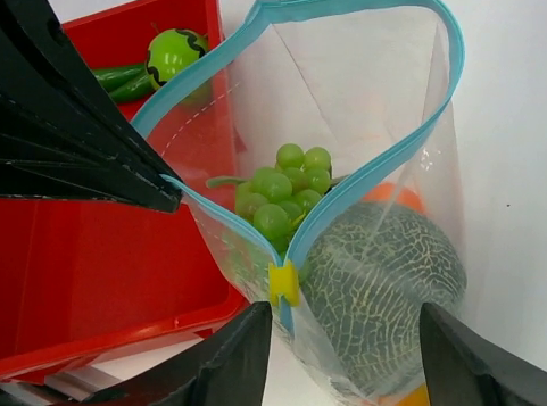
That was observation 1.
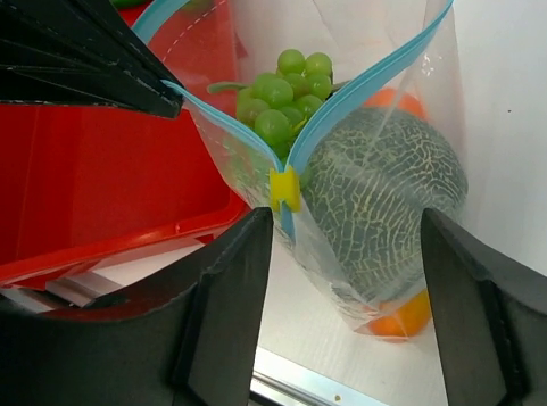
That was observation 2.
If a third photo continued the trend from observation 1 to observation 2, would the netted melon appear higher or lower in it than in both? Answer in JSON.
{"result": "higher"}
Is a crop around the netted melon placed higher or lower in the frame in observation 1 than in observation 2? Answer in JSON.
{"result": "lower"}
